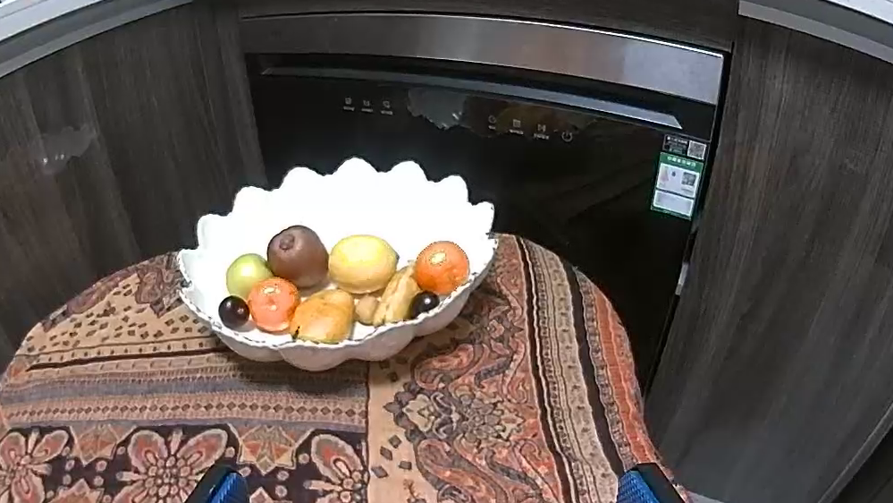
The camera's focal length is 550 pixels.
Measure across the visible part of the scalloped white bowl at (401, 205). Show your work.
Physical size ≈ 27.5 cm
Edge pixels: (182, 290), (495, 238)
Apparent size = sqrt((495 - 182)^2 + (290 - 238)^2) = 317 px
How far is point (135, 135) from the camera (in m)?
0.605
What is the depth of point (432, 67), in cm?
56.5
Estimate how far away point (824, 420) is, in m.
0.560
